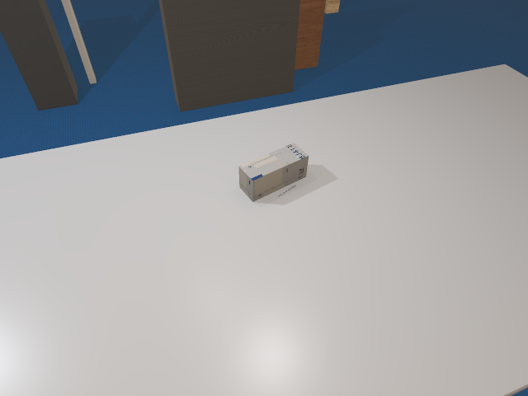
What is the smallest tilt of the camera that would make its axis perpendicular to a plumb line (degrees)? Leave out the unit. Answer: 46
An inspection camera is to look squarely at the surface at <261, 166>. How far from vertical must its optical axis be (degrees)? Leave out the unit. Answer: 0
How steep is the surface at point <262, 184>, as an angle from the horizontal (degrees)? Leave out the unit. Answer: 90
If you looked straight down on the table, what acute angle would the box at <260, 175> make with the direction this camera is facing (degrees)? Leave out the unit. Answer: 55
